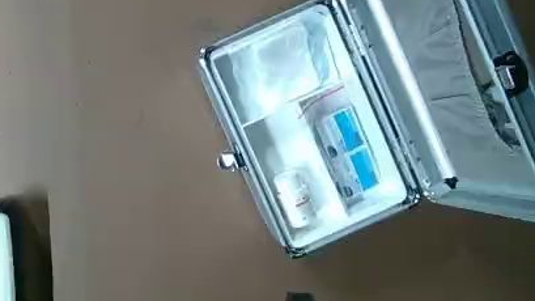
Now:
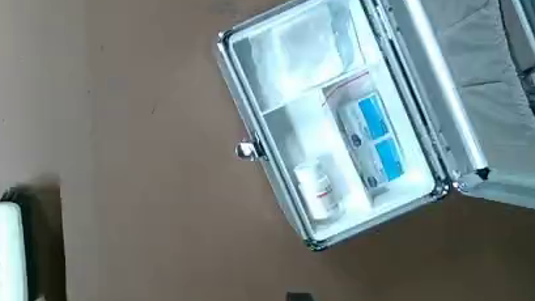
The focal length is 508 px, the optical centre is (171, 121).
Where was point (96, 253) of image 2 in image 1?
[82, 263]
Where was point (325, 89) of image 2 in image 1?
[301, 103]
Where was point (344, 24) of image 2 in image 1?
[320, 41]
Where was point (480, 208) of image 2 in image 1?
[450, 216]
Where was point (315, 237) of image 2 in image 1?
[294, 244]
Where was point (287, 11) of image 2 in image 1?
[265, 28]
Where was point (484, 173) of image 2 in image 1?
[452, 182]
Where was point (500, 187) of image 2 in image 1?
[466, 195]
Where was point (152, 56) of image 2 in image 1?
[138, 72]
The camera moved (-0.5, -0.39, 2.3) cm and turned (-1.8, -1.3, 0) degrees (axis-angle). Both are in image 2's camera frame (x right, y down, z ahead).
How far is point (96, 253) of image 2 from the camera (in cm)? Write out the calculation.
Same point in image 1: (82, 263)
Lens distortion: small
Without the rotation = (82, 263) rotated by (1.8, 1.3, 0) degrees = (95, 245)
Shift in y = 245 − 253 = -8 px, too small to triangulate
Depth ≈ 65.0 cm
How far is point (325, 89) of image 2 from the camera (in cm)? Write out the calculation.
Same point in image 1: (301, 103)
Lens distortion: small
Without the rotation = (301, 103) rotated by (1.8, 1.3, 0) degrees = (314, 87)
Shift in x = 314 − 325 = -11 px
Pixels from centre = 314 − 171 = 143 px
Depth = (focal length × move right − pixels from centre × move ahead) / shift = (508 × (-0.5) − 143 × 2.3) / (-11) = (-254 − 328.9) / (-11) = -582.9 / (-11) = 53.0 cm
